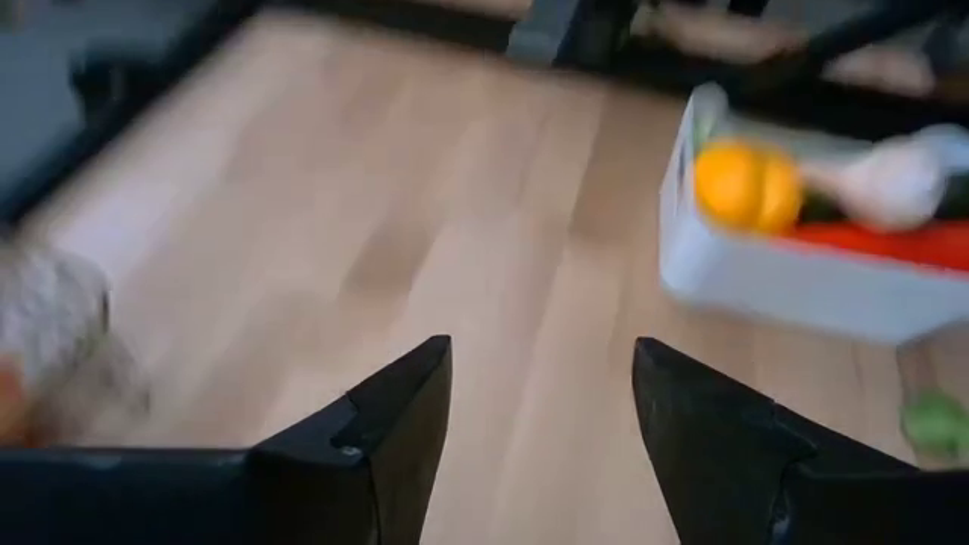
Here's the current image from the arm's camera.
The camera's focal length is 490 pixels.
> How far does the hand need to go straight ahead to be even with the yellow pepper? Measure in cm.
19.2 centimetres
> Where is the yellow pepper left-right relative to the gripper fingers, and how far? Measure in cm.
right by 14.2 centimetres
